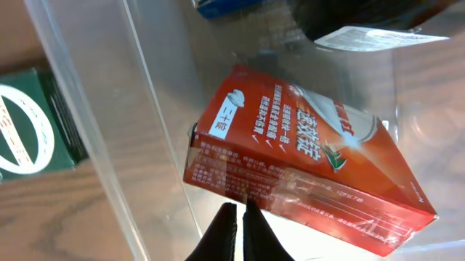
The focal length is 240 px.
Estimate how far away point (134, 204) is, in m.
0.179
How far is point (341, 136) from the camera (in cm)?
10.6
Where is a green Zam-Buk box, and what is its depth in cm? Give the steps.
Location: (41, 144)
Opposite edges: (25, 71), (44, 172)
Apparent span = √((44 - 25)² + (172 - 71)²) = 103 px
Physical span ≈ 6.2 cm
Distance from the camera = focal length × physical span / apparent span = 240 × 6.2 / 103 = 14.4 cm
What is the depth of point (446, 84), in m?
0.137
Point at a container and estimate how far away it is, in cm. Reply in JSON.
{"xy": [142, 58], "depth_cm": 14.8}
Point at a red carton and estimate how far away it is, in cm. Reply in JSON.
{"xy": [291, 151], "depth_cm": 8.5}
